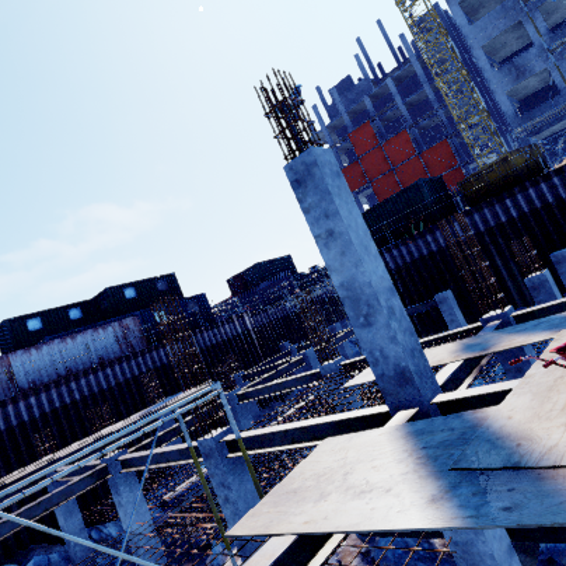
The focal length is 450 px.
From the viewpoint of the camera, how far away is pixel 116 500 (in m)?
13.0

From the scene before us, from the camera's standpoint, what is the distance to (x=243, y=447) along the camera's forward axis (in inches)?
312

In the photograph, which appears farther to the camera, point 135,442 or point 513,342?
point 135,442

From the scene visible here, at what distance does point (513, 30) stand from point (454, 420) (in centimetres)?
3988

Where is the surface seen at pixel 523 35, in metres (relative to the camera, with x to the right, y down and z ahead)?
(19.51, -20.29, 37.25)

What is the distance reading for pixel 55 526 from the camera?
774 inches

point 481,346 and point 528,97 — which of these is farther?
point 528,97

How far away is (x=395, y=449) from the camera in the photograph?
17.7 feet

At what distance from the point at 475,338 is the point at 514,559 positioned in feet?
12.9

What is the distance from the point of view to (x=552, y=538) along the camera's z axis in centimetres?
791

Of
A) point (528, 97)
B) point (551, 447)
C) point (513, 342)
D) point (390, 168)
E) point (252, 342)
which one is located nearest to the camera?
point (551, 447)

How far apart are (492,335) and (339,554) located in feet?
23.1

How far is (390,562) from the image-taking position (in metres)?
10.7

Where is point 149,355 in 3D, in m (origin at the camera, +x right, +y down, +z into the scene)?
(-7.86, 4.16, 25.80)

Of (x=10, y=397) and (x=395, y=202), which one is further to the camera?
(x=395, y=202)

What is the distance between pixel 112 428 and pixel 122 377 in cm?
1834

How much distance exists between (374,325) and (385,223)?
68.0 ft

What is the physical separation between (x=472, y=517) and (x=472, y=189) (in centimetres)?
2341

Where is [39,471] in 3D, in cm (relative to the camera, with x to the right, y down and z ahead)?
(-323, 249, 584)

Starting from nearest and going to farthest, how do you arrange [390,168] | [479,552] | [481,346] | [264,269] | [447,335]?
[479,552] < [481,346] < [447,335] < [264,269] < [390,168]

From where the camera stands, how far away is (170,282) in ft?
114

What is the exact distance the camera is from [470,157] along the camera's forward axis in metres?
62.6

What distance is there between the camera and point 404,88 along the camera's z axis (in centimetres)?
6604
